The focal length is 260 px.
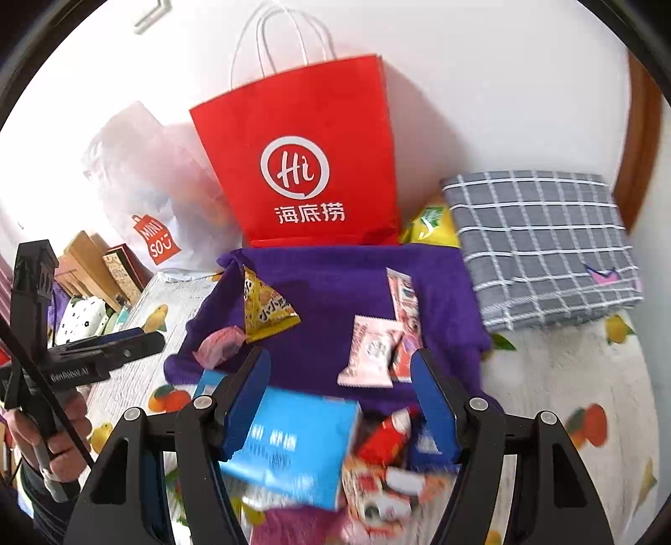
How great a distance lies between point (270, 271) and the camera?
0.377 metres

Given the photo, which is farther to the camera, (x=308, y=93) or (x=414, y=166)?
(x=414, y=166)

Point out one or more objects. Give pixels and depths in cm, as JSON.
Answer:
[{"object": "grey checked cloth", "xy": [541, 239], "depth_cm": 26.9}, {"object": "yellow packet", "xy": [269, 310], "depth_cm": 29.7}, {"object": "blue box", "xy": [294, 445], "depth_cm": 16.0}, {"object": "red paper bag", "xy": [310, 168], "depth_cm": 26.9}, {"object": "pale pink wafer packet", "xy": [371, 352], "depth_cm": 24.6}, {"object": "slim pink-red stick packet", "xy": [405, 310], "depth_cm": 25.8}]

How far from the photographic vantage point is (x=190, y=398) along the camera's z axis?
0.847 ft

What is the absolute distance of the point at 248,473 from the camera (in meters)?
0.148

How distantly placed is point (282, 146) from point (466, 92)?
0.258m

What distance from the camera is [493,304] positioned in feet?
0.789

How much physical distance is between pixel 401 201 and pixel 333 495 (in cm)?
39.5

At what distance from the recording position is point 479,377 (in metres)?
0.193

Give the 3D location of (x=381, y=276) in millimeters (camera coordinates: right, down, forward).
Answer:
(52, -11, 332)

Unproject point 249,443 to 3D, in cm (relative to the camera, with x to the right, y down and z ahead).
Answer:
(-7.1, 12.2, 16.4)

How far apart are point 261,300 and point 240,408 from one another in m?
0.228

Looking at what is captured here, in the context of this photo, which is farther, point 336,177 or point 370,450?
point 336,177

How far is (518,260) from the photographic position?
26.3 cm

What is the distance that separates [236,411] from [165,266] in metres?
0.413

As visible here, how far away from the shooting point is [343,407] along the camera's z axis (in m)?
0.179

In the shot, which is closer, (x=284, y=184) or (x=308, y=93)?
(x=308, y=93)

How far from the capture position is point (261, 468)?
150 millimetres
